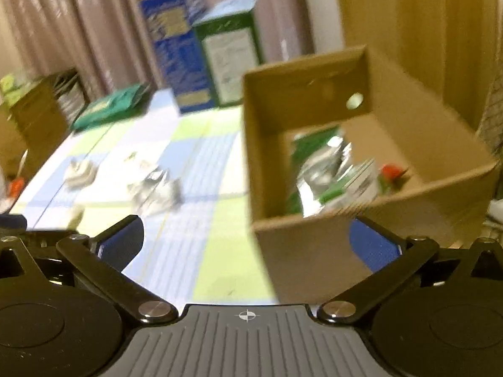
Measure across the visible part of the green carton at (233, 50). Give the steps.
Real span: about 11.1 cm
Endpoints: (204, 57), (260, 45)
Apparent span = sqrt((260 - 204)^2 + (57 - 45)^2) = 57 px
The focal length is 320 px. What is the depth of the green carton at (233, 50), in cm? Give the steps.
Depth = focal length * real span / apparent span = 320 * 11.1 / 57 = 62.3 cm
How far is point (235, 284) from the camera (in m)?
0.312
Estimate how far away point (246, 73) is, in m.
0.471
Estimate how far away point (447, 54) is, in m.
0.701
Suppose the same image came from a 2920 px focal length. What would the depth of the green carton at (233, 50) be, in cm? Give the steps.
Depth = focal length * real span / apparent span = 2920 * 11.1 / 57 = 568.6 cm
